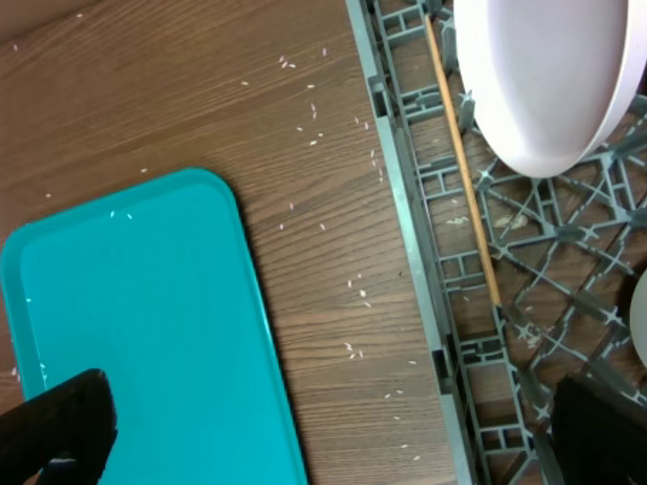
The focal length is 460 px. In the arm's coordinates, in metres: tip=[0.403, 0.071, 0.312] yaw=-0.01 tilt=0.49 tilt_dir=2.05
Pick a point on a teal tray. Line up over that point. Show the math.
Teal tray: pixel (131, 288)
Where the gripper would land: (414, 282)
Error right in the image: about -0.300 m
Error up in the image: about -0.027 m
Image right, in the arm's axes = (cos(yaw), sin(yaw)) = (cos(-0.01), sin(-0.01)) = (1.000, -0.010)
Image up, in the arm's axes = (-sin(yaw), cos(yaw)) = (0.010, 1.000)
Move = error right * image right + error up * image up = -0.300 * (1.000, -0.010) + (-0.027) * (0.010, 1.000) = (-0.300, -0.024) m
New position = tip + move = (0.403, 0.071) + (-0.300, -0.024) = (0.103, 0.047) m
Length of the move = sqrt((-0.300)^2 + (-0.024)^2) = 0.301 m
Lined up already (within 0.02 m)? 0.301 >= 0.02, so no
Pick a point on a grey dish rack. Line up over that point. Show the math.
Grey dish rack: pixel (580, 226)
Where the gripper would land: (414, 282)
Error right in the image: about 0.122 m
Error up in the image: about 0.037 m
Image right, in the arm's axes = (cos(yaw), sin(yaw)) = (cos(-0.01), sin(-0.01)) = (1.000, -0.010)
Image up, in the arm's axes = (-sin(yaw), cos(yaw)) = (0.010, 1.000)
Move = error right * image right + error up * image up = 0.122 * (1.000, -0.010) + 0.037 * (0.010, 1.000) = (0.122, 0.036) m
New position = tip + move = (0.403, 0.071) + (0.122, 0.036) = (0.525, 0.107) m
Length of the move = sqrt(0.122^2 + 0.036^2) = 0.127 m
Lined up already (within 0.02 m)? 0.127 >= 0.02, so no
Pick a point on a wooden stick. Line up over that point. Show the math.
Wooden stick: pixel (428, 24)
Where the gripper would land: (414, 282)
Error right in the image: about 0.006 m
Error up in the image: about 0.204 m
Image right, in the arm's axes = (cos(yaw), sin(yaw)) = (cos(-0.01), sin(-0.01)) = (1.000, -0.010)
Image up, in the arm's axes = (-sin(yaw), cos(yaw)) = (0.010, 1.000)
Move = error right * image right + error up * image up = 0.006 * (1.000, -0.010) + 0.204 * (0.010, 1.000) = (0.008, 0.204) m
New position = tip + move = (0.403, 0.071) + (0.008, 0.204) = (0.411, 0.275) m
Length of the move = sqrt(0.008^2 + 0.204^2) = 0.204 m
Lined up already (within 0.02 m)? 0.204 >= 0.02, so no
